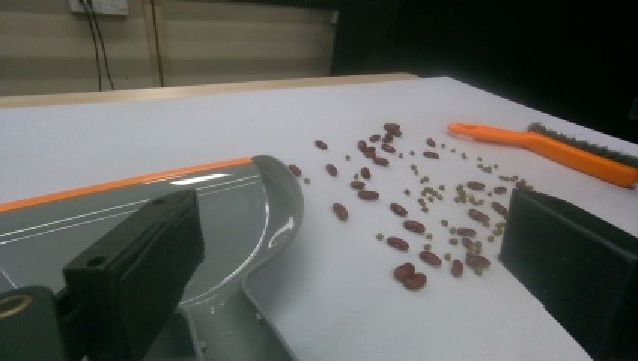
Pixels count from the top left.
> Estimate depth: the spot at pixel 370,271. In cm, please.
20.5 cm.
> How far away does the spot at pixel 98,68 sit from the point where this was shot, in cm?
119.7 cm.
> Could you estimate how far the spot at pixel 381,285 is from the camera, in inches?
7.8 in.
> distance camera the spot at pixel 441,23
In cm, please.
115.5 cm.
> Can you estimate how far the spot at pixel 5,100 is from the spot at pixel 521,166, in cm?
59.2 cm.
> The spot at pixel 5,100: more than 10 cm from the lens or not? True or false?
True.
